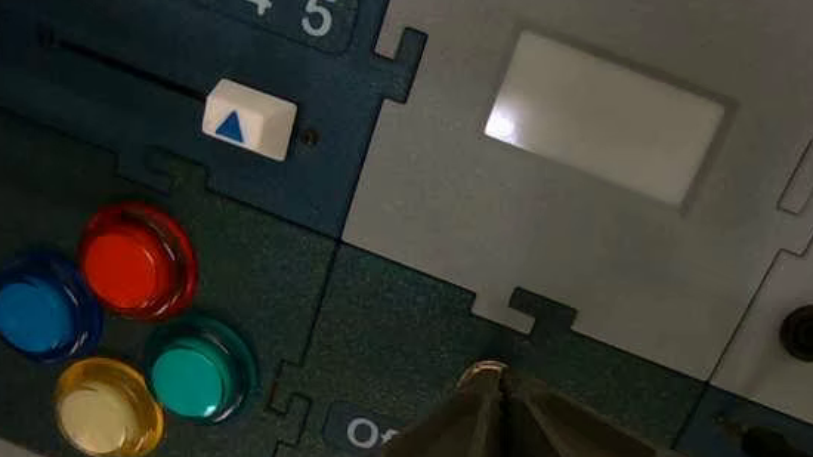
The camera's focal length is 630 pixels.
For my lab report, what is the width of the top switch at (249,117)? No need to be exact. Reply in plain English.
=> The estimated width of the top switch at (249,117) is 2 centimeters.
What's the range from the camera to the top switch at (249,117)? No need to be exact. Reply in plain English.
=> From the viewpoint of this photo, the top switch at (249,117) is 14 centimeters away.
